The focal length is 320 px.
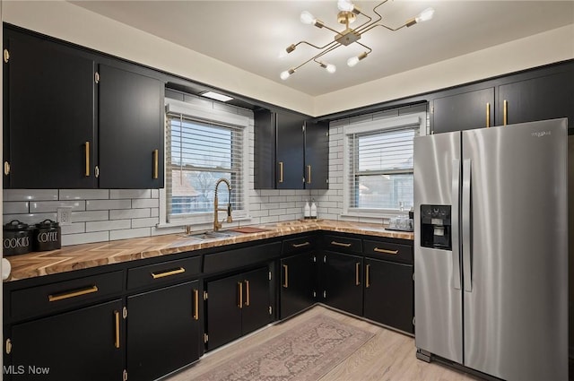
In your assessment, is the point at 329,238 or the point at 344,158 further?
the point at 344,158

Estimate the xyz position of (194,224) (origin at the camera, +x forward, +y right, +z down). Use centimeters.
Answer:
(305, -90, 33)

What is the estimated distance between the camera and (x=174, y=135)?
2.95m

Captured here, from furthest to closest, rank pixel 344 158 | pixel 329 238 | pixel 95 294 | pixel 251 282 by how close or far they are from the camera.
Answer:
pixel 344 158
pixel 329 238
pixel 251 282
pixel 95 294

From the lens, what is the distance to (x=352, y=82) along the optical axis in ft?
11.9

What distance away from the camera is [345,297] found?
332 centimetres

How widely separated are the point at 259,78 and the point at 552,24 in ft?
8.36

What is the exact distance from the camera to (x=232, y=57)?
299 cm

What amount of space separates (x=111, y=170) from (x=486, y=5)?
9.32 feet

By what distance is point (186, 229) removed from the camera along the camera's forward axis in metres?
2.93

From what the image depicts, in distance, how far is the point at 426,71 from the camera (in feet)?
10.4

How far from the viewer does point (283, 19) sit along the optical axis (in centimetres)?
232

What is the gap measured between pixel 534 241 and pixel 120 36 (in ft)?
10.5

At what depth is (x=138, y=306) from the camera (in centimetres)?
208

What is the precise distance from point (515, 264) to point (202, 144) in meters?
2.78

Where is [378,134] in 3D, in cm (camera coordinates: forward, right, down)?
(387, 112, -69)

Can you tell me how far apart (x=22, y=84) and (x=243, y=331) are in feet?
7.86

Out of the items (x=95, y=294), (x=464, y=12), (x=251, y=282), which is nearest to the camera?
(x=95, y=294)

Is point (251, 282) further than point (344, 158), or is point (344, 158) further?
point (344, 158)

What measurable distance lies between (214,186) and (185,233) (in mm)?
603

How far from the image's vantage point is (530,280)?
204 cm

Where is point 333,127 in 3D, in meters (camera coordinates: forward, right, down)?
(4.25, 0.62, -0.85)
